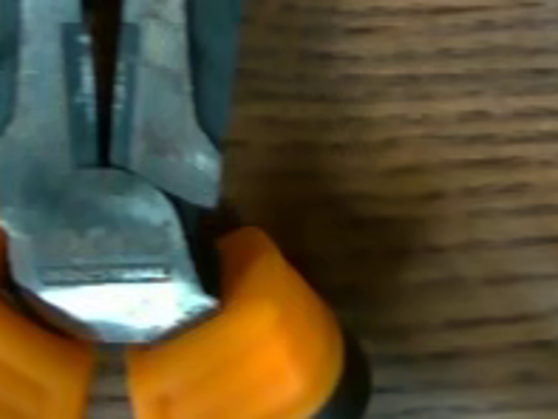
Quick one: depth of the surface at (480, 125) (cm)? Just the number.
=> 8.7
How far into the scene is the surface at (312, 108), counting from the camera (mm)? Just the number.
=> 85
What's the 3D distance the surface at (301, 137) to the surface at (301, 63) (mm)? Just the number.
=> 7
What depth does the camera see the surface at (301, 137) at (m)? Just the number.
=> 0.087
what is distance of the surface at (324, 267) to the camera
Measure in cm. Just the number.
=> 9.3
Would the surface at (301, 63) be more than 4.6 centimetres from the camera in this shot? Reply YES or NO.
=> YES
